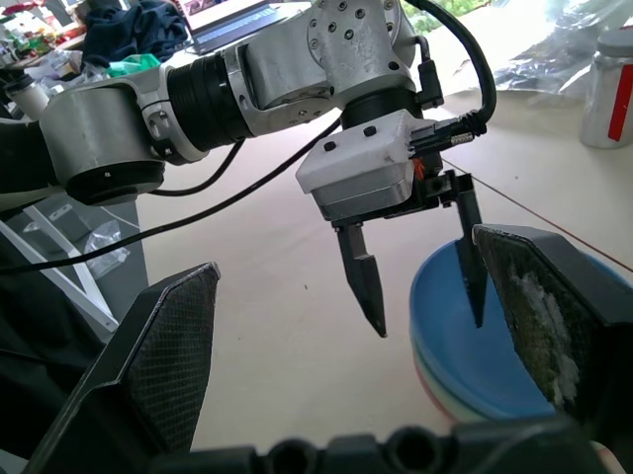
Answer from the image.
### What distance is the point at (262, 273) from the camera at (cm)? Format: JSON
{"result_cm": 38.8}

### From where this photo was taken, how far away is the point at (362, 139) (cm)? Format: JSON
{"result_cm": 16.4}

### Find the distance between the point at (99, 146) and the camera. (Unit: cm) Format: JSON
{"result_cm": 22.5}

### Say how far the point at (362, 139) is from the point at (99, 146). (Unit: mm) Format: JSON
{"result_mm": 157}

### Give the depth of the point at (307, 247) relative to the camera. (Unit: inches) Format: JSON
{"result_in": 15.8}

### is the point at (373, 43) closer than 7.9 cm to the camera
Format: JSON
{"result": false}

